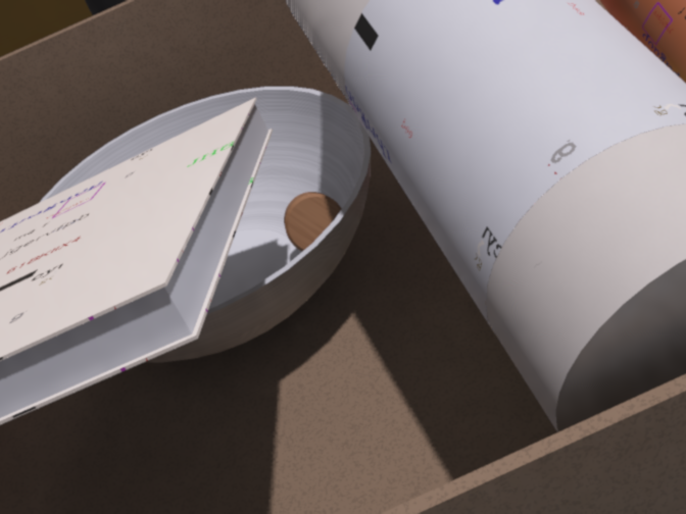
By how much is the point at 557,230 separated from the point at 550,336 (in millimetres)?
26

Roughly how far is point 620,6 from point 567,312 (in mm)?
198

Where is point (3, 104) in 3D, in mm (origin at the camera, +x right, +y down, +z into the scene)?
(-194, -87, 549)

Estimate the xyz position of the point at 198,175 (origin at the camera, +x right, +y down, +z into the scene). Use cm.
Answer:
(-5.2, -2.9, 35.1)

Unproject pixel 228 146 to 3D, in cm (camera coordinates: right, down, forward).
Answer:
(-4.5, -4.3, 37.6)

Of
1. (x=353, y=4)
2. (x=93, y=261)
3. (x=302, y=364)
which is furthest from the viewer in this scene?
(x=302, y=364)

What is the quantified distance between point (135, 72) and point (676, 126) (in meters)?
0.379

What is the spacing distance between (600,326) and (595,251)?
1.9 centimetres

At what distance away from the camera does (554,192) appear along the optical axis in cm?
25.1

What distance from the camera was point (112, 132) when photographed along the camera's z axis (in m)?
0.577

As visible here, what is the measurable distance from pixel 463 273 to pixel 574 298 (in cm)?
5.4

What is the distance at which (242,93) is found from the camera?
54.1 centimetres

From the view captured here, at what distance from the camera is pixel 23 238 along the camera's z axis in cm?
40.6

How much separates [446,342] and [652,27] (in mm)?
155

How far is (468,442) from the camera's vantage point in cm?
38.6

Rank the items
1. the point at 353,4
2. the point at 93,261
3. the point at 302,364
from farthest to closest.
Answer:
the point at 302,364
the point at 353,4
the point at 93,261

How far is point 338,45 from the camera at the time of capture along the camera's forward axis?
0.350m

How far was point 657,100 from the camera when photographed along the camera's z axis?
0.855ft

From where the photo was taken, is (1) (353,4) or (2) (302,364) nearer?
(1) (353,4)

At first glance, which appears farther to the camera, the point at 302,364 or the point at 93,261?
the point at 302,364

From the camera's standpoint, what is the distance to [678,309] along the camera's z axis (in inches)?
9.28

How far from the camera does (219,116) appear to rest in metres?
0.454
